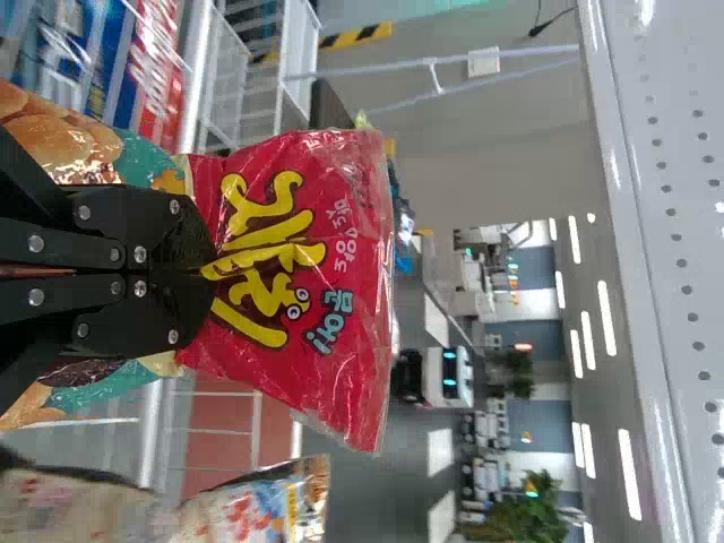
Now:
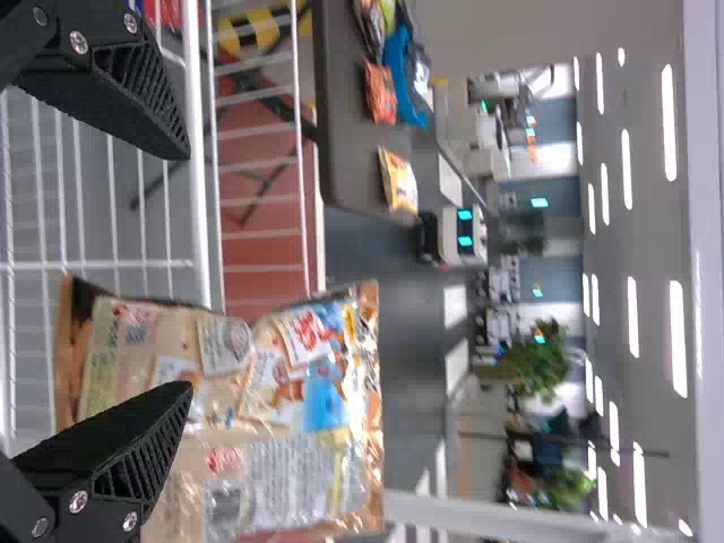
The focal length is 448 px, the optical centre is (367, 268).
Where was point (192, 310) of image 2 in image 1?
[115, 487]
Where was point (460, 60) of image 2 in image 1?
[443, 214]
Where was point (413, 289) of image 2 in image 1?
[395, 431]
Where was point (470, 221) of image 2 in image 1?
[454, 363]
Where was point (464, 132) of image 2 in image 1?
[450, 275]
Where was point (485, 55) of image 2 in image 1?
[466, 211]
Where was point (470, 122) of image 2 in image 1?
[455, 266]
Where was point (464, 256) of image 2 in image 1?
[449, 398]
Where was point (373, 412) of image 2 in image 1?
out of view
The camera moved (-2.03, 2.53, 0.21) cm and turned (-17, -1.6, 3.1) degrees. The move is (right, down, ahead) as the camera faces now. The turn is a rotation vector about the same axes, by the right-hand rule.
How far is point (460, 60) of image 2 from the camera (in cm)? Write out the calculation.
In image 1: (443, 214)
Lens distortion: small
Corrected for the turn = (443, 214) rotated by (17, 1.6, -3.1) degrees = (456, 64)
Disparity in x = 456 − 460 = -4 px, too small to triangulate
Depth ≈ 193.2 cm
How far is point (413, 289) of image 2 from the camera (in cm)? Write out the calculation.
In image 1: (395, 431)
Lens distortion: small
Corrected for the turn = (395, 431) rotated by (17, 1.6, -3.1) degrees = (410, 290)
Disparity in x = 410 − 413 = -3 px, too small to triangulate
Depth ≈ 460.5 cm
